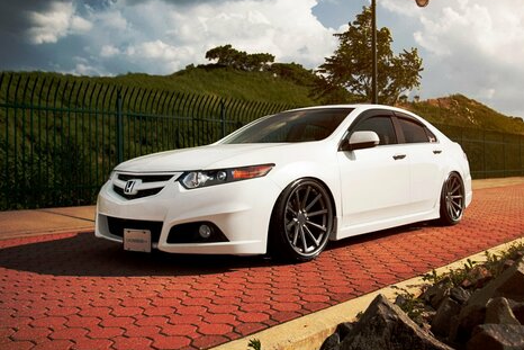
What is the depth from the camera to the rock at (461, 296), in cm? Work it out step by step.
Opposite edges: (450, 289), (468, 300)
Real size parallel to the image plane ≈ 13.7 cm
Size in the image = √((468 − 450)² + (300 − 289)²) = 21 px
Focal length ≈ 550 px
Depth = focal length × real size / size in the image = 550 × 13.7 / 21 = 358.8 cm
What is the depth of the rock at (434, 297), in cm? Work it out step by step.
Opposite edges: (449, 282), (429, 306)
Real size parallel to the image plane ≈ 21.7 cm
Size in the image = √((449 − 429)² + (306 − 282)²) = 31 px
Depth = focal length × real size / size in the image = 550 × 21.7 / 31 = 385.0 cm
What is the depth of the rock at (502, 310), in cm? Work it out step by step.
Opposite edges: (484, 321), (519, 321)
Real size parallel to the image plane ≈ 16.6 cm
Size in the image = 519 − 484 = 35 px
Depth = focal length × real size / size in the image = 550 × 16.6 / 35 = 260.9 cm
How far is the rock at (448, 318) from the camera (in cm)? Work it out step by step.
Opposite edges: (452, 299), (439, 338)
Real size parallel to the image plane ≈ 23.4 cm
Size in the image = √((452 − 439)² + (338 − 299)²) = 41 px
Depth = focal length × real size / size in the image = 550 × 23.4 / 41 = 313.9 cm
